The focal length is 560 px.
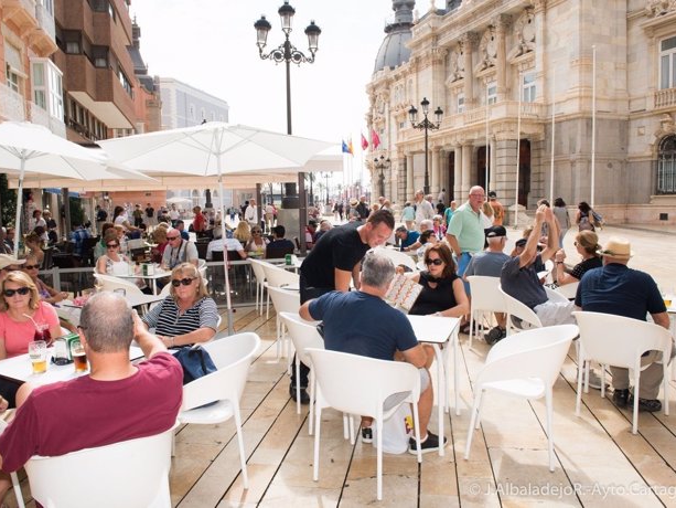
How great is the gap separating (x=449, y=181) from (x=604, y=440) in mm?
34725

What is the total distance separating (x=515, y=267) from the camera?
600 cm

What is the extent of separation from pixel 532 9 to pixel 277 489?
1280 inches

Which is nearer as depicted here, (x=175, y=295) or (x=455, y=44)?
(x=175, y=295)

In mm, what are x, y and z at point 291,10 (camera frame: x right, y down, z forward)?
(-1041, -5457, 12534)

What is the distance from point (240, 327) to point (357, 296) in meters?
4.88

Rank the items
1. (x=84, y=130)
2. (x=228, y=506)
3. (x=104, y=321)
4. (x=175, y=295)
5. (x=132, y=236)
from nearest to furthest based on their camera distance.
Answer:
(x=104, y=321), (x=228, y=506), (x=175, y=295), (x=132, y=236), (x=84, y=130)

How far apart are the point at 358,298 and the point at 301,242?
812 cm

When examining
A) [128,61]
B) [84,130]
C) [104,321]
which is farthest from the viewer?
[128,61]

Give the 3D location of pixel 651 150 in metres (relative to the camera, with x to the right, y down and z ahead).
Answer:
(15.18, -5.00, 27.15)

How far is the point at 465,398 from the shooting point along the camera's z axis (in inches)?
206

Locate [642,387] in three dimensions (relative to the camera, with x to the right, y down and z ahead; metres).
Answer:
(2.58, 1.13, 4.74)

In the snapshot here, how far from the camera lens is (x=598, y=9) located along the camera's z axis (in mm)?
26923

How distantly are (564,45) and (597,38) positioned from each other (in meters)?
1.59

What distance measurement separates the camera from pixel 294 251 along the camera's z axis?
10910 mm

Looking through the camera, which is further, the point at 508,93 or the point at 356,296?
the point at 508,93

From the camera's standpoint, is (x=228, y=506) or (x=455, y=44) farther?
(x=455, y=44)

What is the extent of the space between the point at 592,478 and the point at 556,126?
93.4ft

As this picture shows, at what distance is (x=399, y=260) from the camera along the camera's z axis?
31.0ft

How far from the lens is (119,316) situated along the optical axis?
8.13 ft

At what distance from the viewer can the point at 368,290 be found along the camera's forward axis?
3.66 m

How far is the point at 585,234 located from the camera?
604cm

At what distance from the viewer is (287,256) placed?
30.3ft
